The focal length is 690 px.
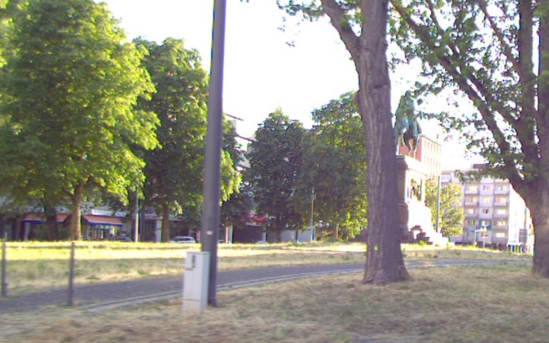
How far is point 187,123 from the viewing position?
1960 inches

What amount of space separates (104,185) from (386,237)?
38.4 m

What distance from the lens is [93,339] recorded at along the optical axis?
9.02 m

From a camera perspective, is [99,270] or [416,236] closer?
[99,270]

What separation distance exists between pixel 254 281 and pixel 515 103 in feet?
32.7

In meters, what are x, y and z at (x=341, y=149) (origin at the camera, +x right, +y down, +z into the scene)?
(6.91, -2.12, 70.02)

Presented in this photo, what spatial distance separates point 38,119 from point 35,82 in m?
2.05

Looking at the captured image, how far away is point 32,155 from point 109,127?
176 inches

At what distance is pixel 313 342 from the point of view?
9337mm

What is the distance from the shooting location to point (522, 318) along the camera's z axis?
10839 mm

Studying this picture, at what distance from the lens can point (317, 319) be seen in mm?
10713

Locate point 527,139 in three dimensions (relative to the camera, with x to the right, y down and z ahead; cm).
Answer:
(718, -92, 1889)

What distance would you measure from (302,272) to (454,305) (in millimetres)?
8598

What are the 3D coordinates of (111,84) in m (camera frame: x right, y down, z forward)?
(-8.67, -4.42, 39.59)

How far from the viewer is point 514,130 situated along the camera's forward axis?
19.2 m

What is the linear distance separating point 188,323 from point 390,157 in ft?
16.8

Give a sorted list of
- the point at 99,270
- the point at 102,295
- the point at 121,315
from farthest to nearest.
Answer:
the point at 99,270 → the point at 102,295 → the point at 121,315

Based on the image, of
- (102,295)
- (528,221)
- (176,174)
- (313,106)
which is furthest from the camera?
(313,106)

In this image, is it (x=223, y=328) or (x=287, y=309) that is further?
(x=287, y=309)

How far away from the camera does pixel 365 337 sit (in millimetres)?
9672

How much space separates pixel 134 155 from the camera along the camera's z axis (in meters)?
46.7

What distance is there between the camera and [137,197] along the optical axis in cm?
5054

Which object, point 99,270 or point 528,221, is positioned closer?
point 528,221
